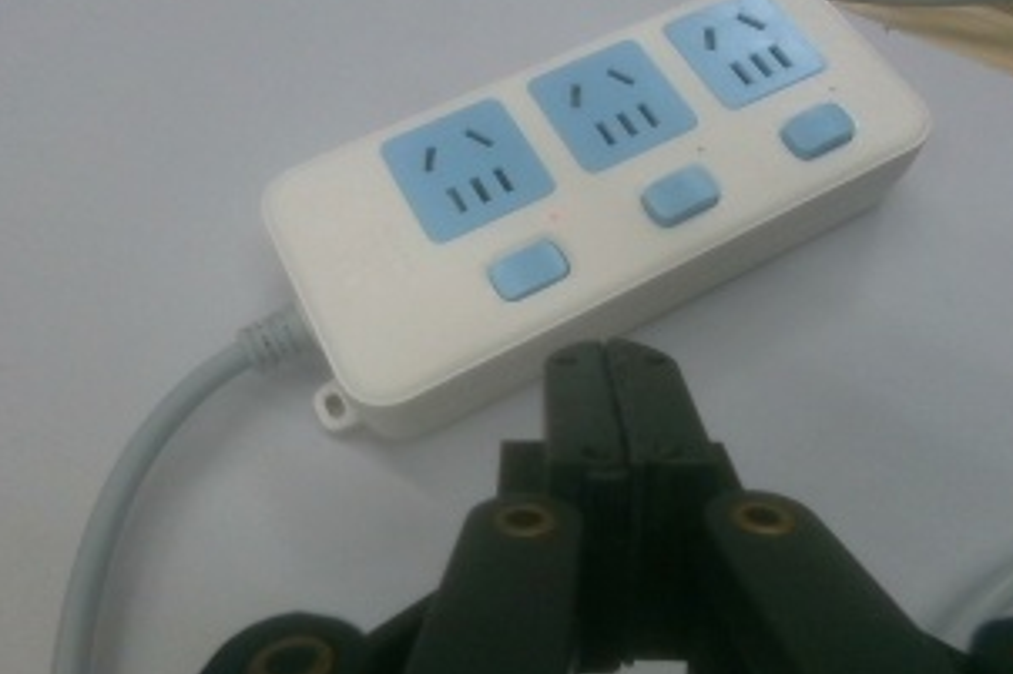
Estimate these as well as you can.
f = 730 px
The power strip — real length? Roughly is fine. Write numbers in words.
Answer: one hundred sixty-two millimetres
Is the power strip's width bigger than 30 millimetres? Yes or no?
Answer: yes
